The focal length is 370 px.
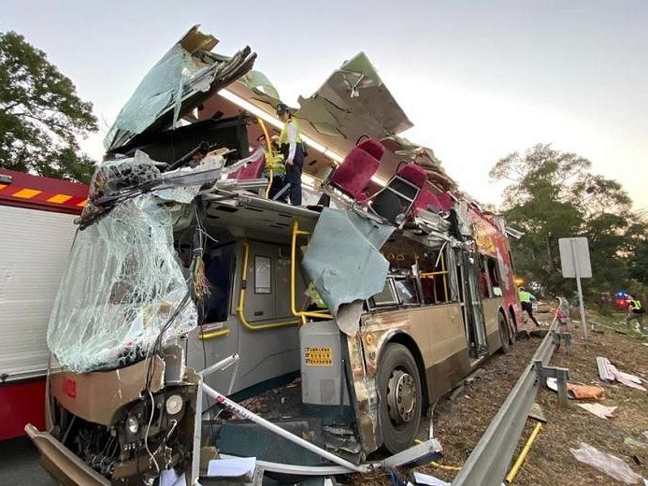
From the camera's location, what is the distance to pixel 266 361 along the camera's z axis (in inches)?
170

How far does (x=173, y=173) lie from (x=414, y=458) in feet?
9.26

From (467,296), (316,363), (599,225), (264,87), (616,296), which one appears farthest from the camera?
(599,225)

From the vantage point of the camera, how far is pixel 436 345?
4431mm

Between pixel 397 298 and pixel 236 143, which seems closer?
pixel 236 143

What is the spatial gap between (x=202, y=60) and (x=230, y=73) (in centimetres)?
84

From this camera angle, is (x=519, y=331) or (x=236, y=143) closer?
(x=236, y=143)

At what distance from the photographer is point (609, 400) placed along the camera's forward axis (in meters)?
5.31

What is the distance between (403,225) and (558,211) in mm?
36197

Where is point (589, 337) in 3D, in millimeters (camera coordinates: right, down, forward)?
(7571, 2703, 10434)

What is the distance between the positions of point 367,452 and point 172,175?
2.56m

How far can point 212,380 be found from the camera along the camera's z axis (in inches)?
145

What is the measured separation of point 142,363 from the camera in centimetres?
212

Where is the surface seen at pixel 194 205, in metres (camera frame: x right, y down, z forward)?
(-0.94, -0.28, 2.70)

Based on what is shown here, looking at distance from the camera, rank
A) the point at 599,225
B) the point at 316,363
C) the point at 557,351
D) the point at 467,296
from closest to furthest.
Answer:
the point at 316,363, the point at 467,296, the point at 557,351, the point at 599,225

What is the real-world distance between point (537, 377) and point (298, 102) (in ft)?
15.4

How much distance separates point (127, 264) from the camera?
102 inches

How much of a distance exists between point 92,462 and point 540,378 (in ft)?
16.5

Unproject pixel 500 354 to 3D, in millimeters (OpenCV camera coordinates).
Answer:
(4019, 2539, 8351)

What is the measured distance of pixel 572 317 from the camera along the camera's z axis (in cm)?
1828

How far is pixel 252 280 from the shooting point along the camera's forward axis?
4301 millimetres

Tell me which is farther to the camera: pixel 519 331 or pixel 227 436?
pixel 519 331

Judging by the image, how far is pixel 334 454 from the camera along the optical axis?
2.88 meters
